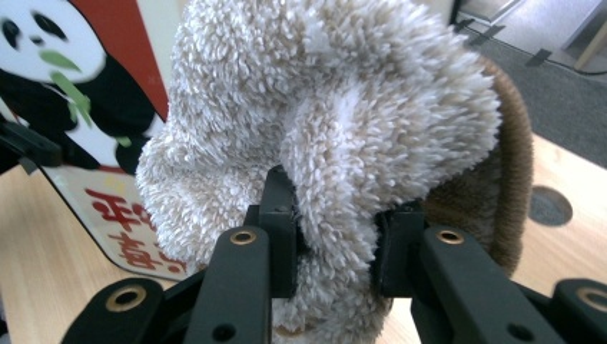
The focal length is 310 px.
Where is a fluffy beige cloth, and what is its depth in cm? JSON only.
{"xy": [335, 89], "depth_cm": 7.4}
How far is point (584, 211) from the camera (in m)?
0.32
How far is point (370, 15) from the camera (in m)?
0.07
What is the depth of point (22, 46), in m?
0.19
